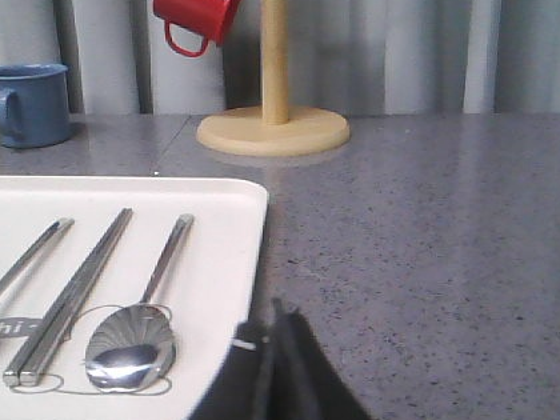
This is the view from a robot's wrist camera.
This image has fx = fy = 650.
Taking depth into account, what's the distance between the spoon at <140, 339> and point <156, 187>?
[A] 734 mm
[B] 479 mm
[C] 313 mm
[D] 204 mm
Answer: [D]
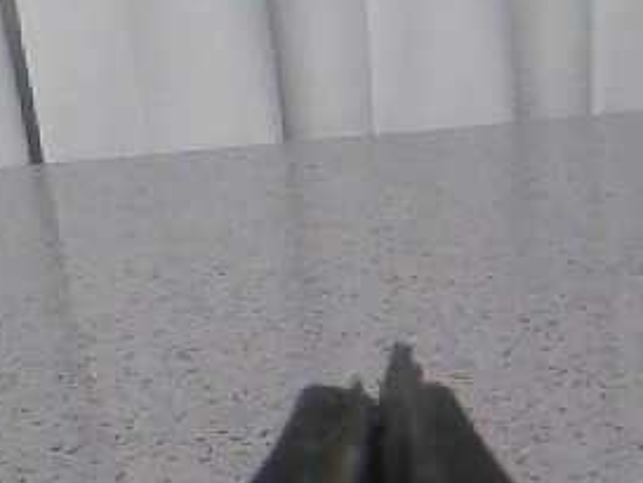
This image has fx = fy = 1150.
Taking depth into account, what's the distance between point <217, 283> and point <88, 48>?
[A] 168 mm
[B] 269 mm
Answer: [B]
